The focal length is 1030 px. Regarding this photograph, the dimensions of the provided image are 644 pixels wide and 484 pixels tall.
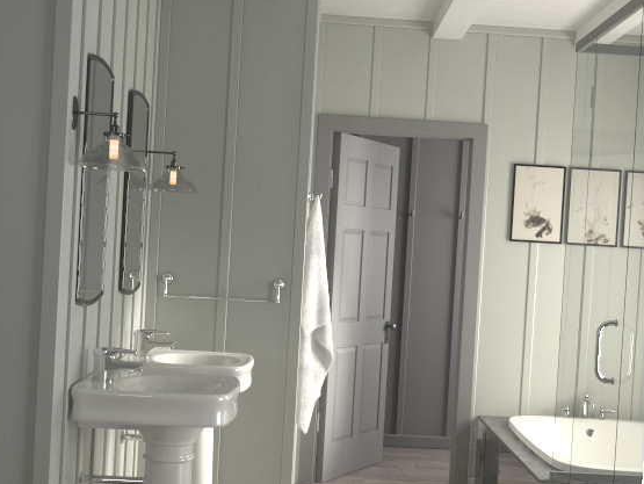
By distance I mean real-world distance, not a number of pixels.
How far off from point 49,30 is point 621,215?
2.03 metres

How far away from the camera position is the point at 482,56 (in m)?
6.09

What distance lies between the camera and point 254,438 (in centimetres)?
505

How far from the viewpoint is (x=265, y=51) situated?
5056 mm

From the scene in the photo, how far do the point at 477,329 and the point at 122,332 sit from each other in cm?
244

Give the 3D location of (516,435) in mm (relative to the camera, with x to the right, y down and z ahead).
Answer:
(1045, 1040, 5441)

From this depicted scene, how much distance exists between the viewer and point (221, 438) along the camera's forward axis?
16.6ft

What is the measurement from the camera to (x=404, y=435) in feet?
24.1

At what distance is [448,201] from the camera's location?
24.3 feet

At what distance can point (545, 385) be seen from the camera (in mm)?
6083

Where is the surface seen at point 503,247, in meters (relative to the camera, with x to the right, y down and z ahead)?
(1.08, 0.03, 6.08)

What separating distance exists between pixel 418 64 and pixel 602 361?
2.82 m

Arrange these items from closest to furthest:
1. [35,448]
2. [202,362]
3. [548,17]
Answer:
[35,448]
[202,362]
[548,17]

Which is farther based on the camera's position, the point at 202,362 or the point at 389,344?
the point at 389,344

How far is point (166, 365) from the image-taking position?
4.24 metres

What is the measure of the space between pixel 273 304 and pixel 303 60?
3.95ft

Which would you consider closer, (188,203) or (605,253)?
(605,253)

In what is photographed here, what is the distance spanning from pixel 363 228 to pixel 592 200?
8.33ft

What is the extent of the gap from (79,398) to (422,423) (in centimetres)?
430

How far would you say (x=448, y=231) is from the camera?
7392 millimetres

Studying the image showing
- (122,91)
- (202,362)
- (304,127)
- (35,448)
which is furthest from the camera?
(304,127)

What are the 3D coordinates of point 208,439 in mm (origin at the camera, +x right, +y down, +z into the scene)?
(-495, 860, 4465)
